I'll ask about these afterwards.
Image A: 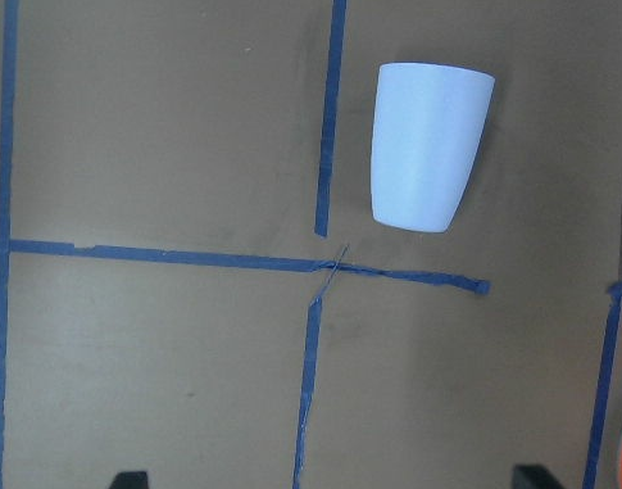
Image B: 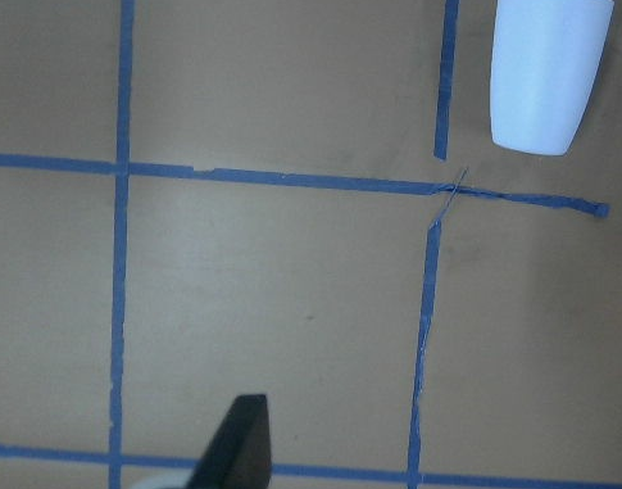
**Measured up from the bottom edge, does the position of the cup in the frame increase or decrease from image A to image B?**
increase

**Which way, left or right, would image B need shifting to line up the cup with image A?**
left

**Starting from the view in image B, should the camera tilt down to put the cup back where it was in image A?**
no

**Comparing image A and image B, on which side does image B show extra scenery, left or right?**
left

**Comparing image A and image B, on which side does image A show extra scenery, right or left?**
right

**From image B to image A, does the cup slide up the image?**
no

